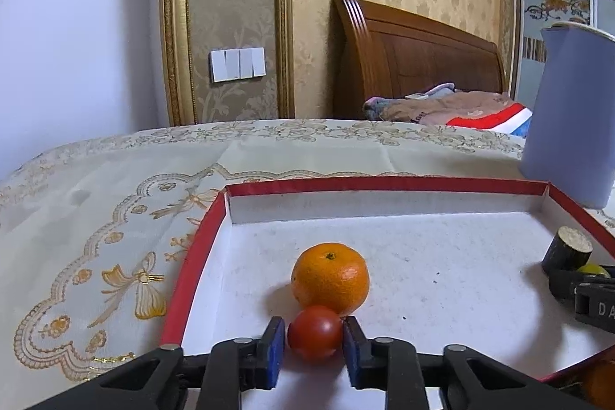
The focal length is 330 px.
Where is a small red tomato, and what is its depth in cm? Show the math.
Location: (315, 331)
Opposite edges: (299, 354), (333, 311)
Span in pixels = √((333 − 299)² + (354 − 311)²) = 55 px
Real span ≈ 2.6 cm
Depth = focal length × real span / span in pixels = 330 × 2.6 / 55 = 15.6 cm
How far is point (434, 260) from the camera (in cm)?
22.8
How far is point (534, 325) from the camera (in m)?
0.171
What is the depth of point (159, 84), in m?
0.730
